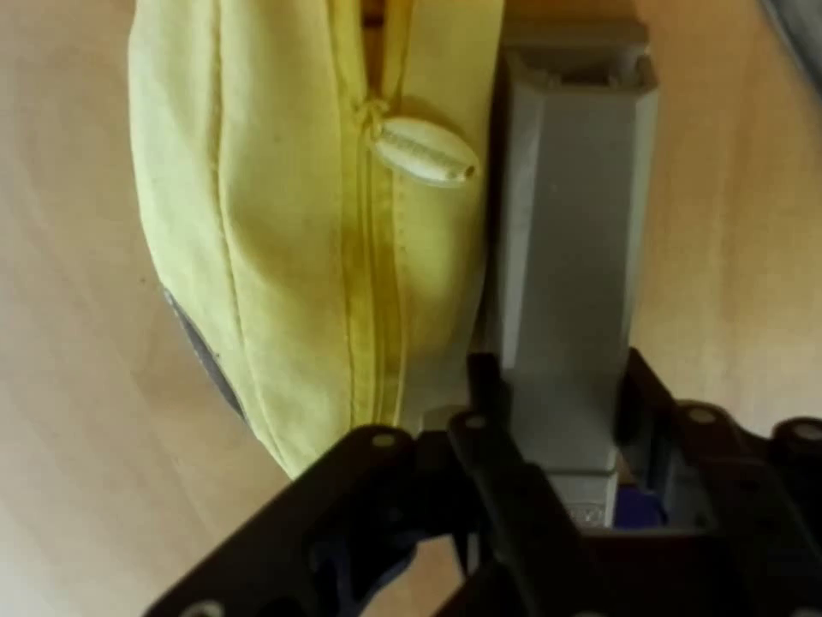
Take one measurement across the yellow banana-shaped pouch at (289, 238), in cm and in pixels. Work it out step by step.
True size ≈ 8.5 cm
Edges: (146, 238), (484, 238)
Apparent size = 484 − 146 = 338 px
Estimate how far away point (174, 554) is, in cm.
27.6
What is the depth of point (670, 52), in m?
0.158
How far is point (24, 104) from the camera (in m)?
0.175
